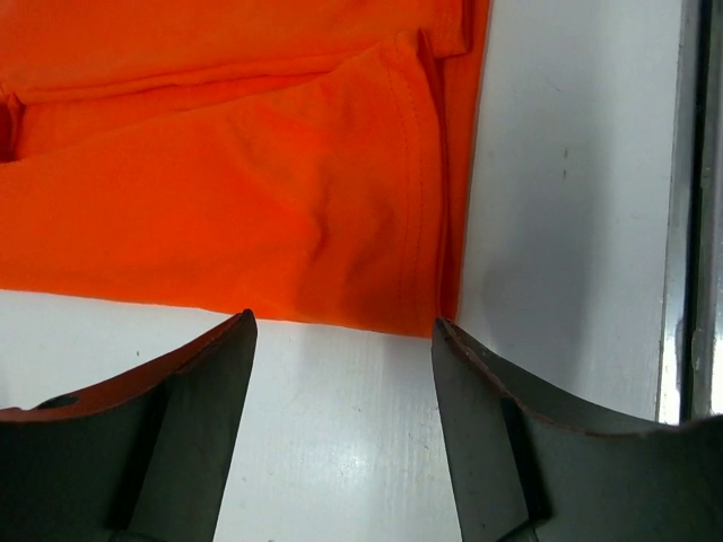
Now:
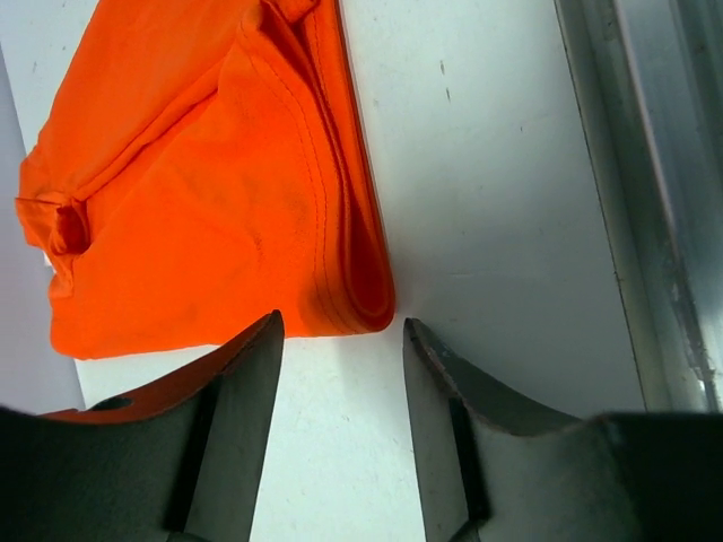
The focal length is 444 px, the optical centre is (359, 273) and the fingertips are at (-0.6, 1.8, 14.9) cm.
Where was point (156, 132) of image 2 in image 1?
[201, 79]
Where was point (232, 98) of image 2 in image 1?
[340, 93]
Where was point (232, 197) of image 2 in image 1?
[300, 178]
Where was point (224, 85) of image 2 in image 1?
[337, 78]
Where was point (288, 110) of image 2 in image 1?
[404, 127]
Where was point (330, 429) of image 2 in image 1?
[332, 416]
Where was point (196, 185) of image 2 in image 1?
[254, 151]
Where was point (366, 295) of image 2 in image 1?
[444, 309]
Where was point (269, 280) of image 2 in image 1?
[328, 269]
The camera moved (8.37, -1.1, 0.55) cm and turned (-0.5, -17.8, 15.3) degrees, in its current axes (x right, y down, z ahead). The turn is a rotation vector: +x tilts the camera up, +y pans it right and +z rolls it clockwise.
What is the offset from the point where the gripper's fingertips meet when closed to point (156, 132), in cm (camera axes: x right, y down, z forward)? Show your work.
Match in image 1: (201, 79)
Lens distortion: small
Corrected for the turn = (201, 79) rotated by (0.5, 17.8, -15.3) degrees = (301, 116)
Parallax in x = 301 - 156 = 145 px
Pixels from centre = 301 - 359 = -58 px
Depth = (focal length · move right - pixels from centre · move ahead) / parallax = (444 · 8.37 - (-58) · 0.55) / 145 = (3716.28 - (-31.9)) / 145 = 3748.18 / 145 = 25.8 cm
Right of the camera ≈ -12.0 cm
Down from the camera ≈ -8.3 cm
Offset = (right, down, depth) - fingertips = (-12.0, -8.3, 25.8) - (-0.6, 1.8, 14.9) = (-11.4, -10.1, 10.9) cm
Between the fingers? no
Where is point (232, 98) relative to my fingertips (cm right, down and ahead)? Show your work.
Match in image 1: (340, 93)
Lens distortion: small
Corrected for the turn = (340, 93) rotated by (0.5, 17.8, -15.3) degrees = (430, 78)
Parallax in x = 430 - 232 = 198 px
Pixels from centre = 430 - 359 = 71 px
Depth = (focal length · move right - pixels from centre · move ahead) / parallax = (444 · 8.37 - 71 · 0.55) / 198 = (3716.28 - 39.05) / 198 = 3677.23 / 198 = 18.6 cm
Right of the camera = (x - centre x) · depth / focal length = (232 - 359) · 18.6 / 444 = -5.3 cm
Down from the camera = (y - centre y) · depth / focal length = (98 - 273) · 18.6 / 444 = -7.3 cm
Offset = (right, down, depth) - fingertips = (-5.3, -7.3, 18.6) - (-0.6, 1.8, 14.9) = (-4.7, -9.1, 3.7) cm
Between the fingers? no
